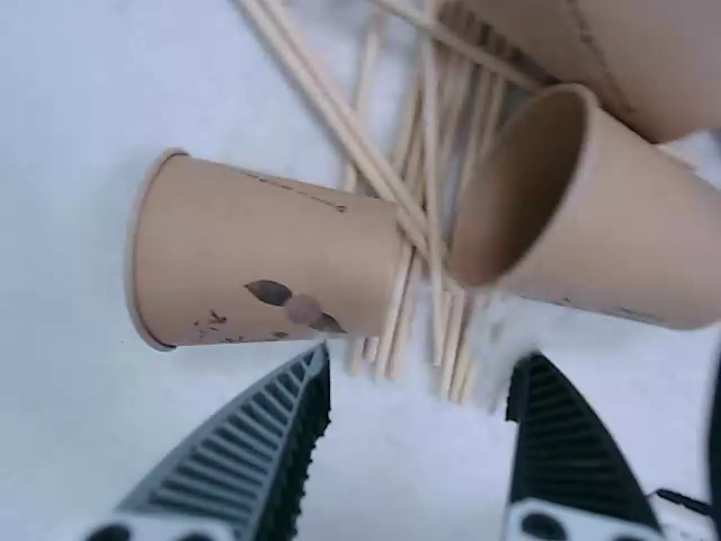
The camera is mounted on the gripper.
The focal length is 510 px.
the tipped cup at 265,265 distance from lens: 17.2 centimetres
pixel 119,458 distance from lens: 27.8 centimetres
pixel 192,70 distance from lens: 21.2 centimetres
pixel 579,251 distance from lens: 15.1 centimetres
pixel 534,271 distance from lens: 15.5 centimetres
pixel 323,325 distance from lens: 18.2 centimetres
